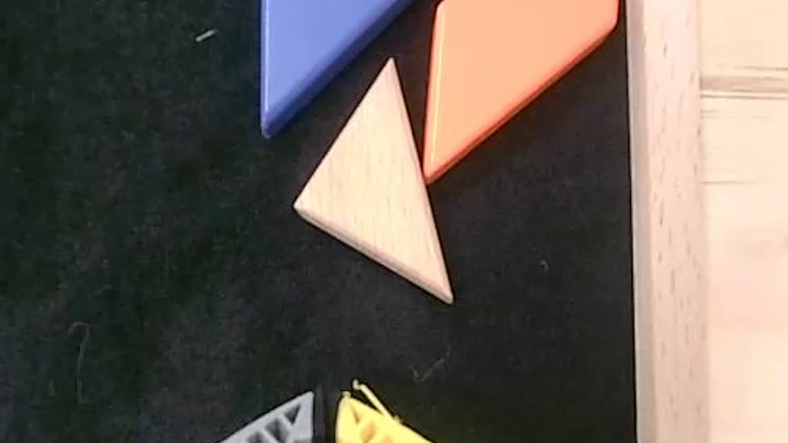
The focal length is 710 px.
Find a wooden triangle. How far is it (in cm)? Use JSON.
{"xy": [378, 188], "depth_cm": 14.8}
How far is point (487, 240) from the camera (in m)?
0.148
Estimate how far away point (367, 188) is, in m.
0.148
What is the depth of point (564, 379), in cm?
14.4
